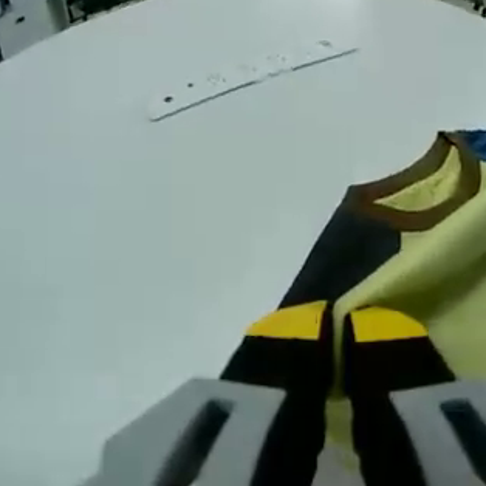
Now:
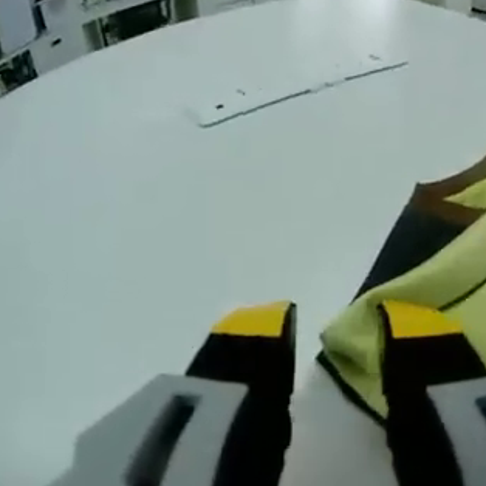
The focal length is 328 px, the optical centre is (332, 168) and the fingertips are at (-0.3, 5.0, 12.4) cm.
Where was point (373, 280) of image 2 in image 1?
[304, 283]
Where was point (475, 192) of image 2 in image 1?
[410, 194]
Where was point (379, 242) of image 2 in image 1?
[311, 244]
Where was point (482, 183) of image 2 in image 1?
[418, 184]
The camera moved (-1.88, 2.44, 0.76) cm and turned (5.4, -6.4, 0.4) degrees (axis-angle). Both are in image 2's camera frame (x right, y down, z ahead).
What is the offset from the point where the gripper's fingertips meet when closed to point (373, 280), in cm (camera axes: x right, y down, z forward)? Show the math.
Match in image 1: (304, 283)
Lens distortion: small
Corrected for the turn = (304, 283) rotated by (-5.4, 6.4, -0.4) degrees = (341, 319)
Parallax in y = 319 - 280 = 39 px
Pixels from centre = 319 - 168 = 151 px
Depth = (focal length * move down - pixels from centre * move ahead) / parallax = (328 * 2.44 - 151 * 0.76) / 39 = (800.32 - 114.76) / 39 = 685.56 / 39 = 17.6 cm
Right of the camera: about 2.4 cm
Down from the camera: about 6.3 cm
From the fingertips = (right, down, depth) - fingertips = (2.4, 6.3, 17.6) - (-0.3, 5.0, 12.4) = (2.7, 1.3, 5.2) cm
Would closing now pinch that exact spot? no
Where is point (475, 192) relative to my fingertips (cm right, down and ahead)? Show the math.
Match in image 1: (410, 194)
Lens distortion: large, but it mostly cancels out here
Corrected for the turn = (410, 194) rotated by (-5.4, 6.4, -0.4) degrees = (451, 226)
Parallax in y = 226 - 192 = 34 px
Pixels from centre = 226 - 168 = 58 px
Depth = (focal length * move down - pixels from centre * move ahead) / parallax = (328 * 2.44 - 58 * 0.76) / 34 = (800.32 - 44.08) / 34 = 756.24 / 34 = 22.2 cm
Right of the camera: about 10.5 cm
Down from the camera: about 1.7 cm
From the fingertips = (right, down, depth) - fingertips = (10.5, 1.7, 22.2) - (-0.3, 5.0, 12.4) = (10.8, -3.3, 9.8) cm
Would closing now pinch that exact spot? no
